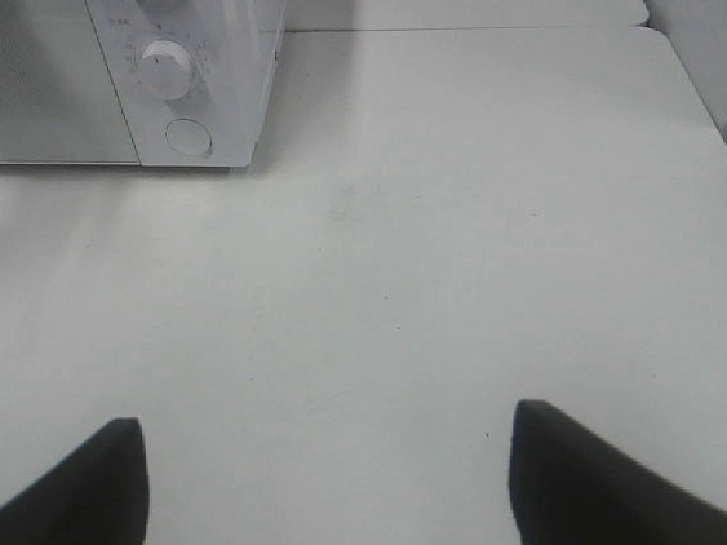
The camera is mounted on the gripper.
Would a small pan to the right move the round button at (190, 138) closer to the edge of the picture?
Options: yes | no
yes
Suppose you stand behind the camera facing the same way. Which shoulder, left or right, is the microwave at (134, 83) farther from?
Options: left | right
right
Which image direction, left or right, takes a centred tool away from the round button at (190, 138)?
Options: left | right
right
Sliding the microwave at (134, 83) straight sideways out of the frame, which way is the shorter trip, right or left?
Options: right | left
left
